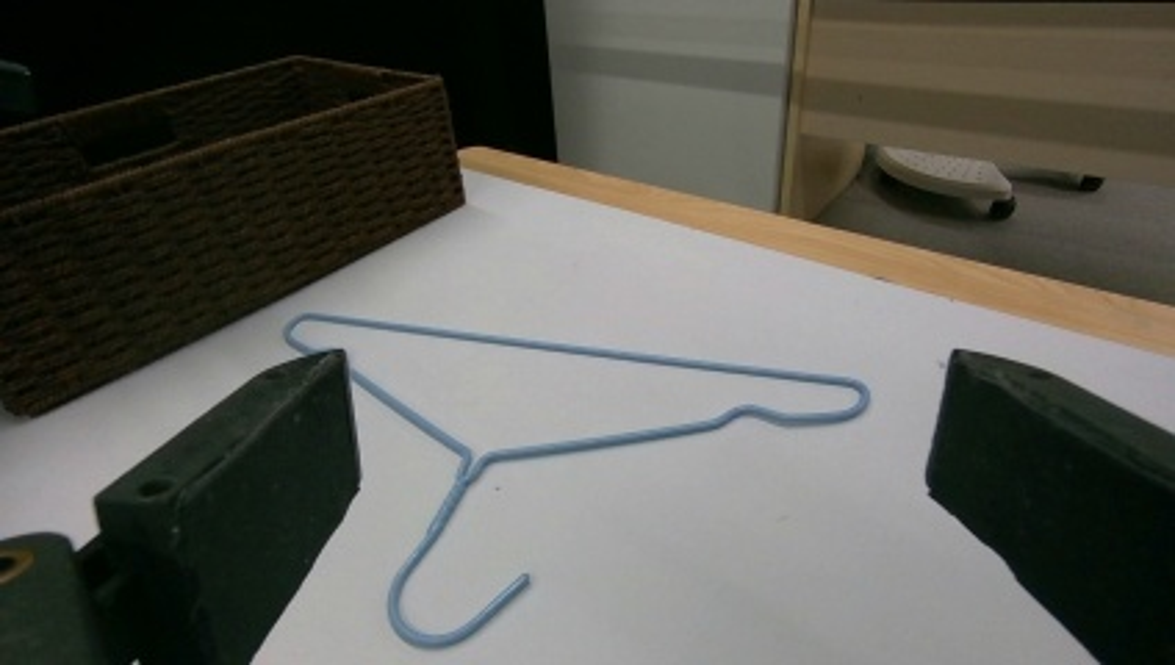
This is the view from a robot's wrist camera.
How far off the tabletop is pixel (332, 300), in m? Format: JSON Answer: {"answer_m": 0.000}
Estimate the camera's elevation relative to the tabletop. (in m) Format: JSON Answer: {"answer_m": 0.237}
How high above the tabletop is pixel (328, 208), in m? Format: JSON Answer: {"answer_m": 0.055}
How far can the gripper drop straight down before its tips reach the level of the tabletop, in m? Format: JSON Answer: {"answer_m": 0.165}
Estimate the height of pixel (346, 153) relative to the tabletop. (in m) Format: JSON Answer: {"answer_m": 0.089}
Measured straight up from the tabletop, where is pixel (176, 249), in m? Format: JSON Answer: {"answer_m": 0.070}
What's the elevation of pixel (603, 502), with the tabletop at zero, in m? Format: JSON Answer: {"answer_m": 0.000}
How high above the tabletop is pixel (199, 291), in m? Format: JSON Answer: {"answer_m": 0.037}
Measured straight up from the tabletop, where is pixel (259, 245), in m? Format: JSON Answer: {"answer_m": 0.050}
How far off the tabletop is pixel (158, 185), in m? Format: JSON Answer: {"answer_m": 0.112}
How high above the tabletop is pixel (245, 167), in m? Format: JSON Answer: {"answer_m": 0.105}
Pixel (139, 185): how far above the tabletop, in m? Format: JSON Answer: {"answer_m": 0.115}
